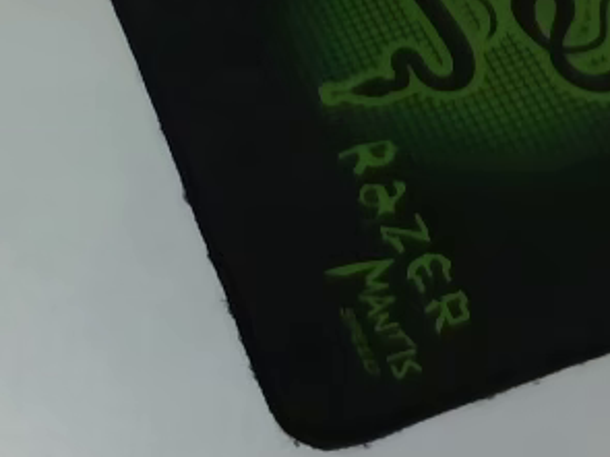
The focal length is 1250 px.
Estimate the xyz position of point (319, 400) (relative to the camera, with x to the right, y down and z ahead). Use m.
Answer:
(0.004, 0.051, 0.374)

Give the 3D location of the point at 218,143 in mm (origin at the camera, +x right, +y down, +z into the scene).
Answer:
(-29, -29, 420)

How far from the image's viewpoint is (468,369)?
37.7cm

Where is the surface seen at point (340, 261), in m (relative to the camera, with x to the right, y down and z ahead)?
(0.011, 0.010, 0.396)

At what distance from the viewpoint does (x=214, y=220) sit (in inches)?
16.00

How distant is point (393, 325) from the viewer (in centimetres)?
38.5

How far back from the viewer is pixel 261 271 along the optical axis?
39.6 centimetres

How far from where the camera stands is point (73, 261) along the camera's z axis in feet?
1.316

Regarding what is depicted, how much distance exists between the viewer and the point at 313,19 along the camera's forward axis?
44.5 centimetres

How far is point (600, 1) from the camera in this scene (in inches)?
17.53

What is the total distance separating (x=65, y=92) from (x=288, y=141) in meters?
0.082

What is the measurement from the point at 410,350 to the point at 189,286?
2.85 inches

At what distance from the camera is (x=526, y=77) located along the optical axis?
43.0 centimetres

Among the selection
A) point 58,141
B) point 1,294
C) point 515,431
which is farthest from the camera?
point 58,141

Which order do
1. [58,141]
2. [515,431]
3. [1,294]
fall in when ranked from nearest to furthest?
[515,431]
[1,294]
[58,141]

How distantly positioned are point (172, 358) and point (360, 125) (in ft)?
0.337

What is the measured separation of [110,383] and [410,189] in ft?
0.376

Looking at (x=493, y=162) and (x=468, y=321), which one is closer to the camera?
(x=468, y=321)

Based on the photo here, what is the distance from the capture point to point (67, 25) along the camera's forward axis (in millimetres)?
448

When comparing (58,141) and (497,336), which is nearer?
(497,336)

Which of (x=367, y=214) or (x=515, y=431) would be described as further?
(x=367, y=214)

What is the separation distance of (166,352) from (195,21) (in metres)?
0.128

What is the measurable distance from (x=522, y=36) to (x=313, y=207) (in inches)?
3.93
